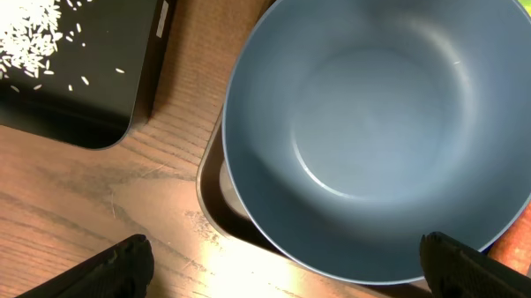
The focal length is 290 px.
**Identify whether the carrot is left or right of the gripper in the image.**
right

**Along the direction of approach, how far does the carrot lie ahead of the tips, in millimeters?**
approx. 89 mm

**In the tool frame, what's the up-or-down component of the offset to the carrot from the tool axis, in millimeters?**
down 93 mm

